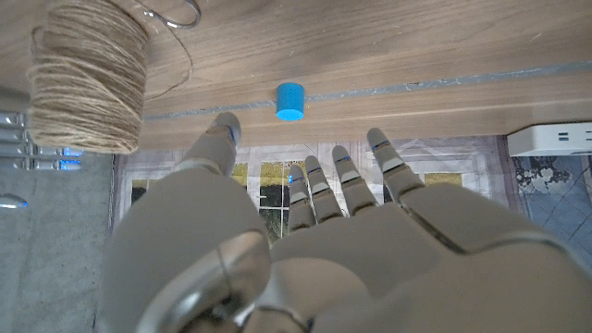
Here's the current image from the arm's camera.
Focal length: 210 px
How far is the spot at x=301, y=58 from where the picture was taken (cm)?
23.0 centimetres
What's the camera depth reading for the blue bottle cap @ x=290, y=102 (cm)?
27.9 centimetres
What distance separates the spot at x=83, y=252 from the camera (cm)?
78.4 centimetres
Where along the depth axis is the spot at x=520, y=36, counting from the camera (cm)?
18.9 centimetres
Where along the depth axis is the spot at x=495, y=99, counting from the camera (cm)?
30.1 centimetres
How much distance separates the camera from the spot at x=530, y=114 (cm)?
34.5 centimetres
